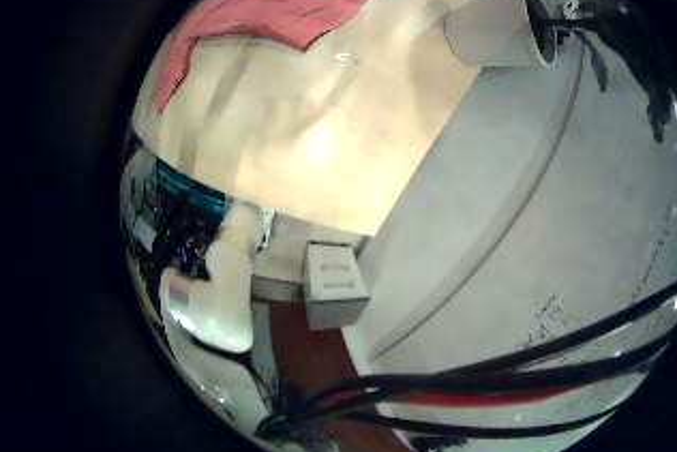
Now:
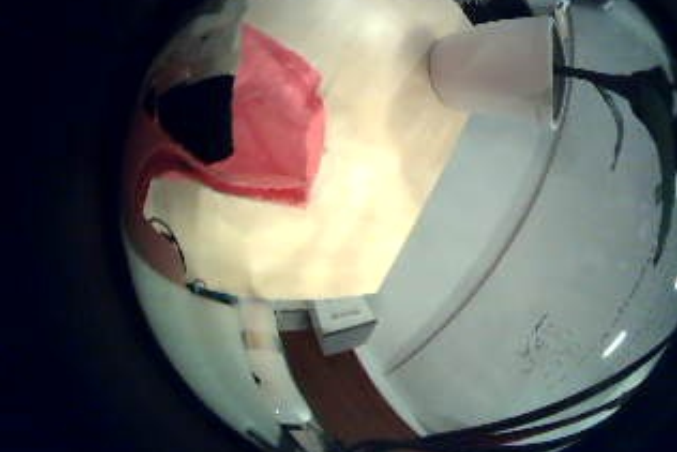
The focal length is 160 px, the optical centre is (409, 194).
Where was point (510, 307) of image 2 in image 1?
[514, 288]
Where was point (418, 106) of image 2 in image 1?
[435, 50]
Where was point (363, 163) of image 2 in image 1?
[385, 81]
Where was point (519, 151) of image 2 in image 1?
[530, 130]
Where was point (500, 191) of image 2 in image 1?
[509, 167]
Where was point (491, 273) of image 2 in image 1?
[496, 249]
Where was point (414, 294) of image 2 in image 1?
[412, 271]
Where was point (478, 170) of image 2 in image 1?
[490, 147]
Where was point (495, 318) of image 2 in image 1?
[497, 300]
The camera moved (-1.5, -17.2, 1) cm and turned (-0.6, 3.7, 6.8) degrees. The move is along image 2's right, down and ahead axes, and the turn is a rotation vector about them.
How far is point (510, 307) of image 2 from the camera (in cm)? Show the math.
Same point in image 1: (514, 288)
Lens distortion: too large to triangulate
Depth by eye ≈ 52.8 cm
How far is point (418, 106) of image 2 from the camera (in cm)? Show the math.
Same point in image 1: (435, 50)
Lens distortion: too large to triangulate
Depth by eye ≈ 27.7 cm
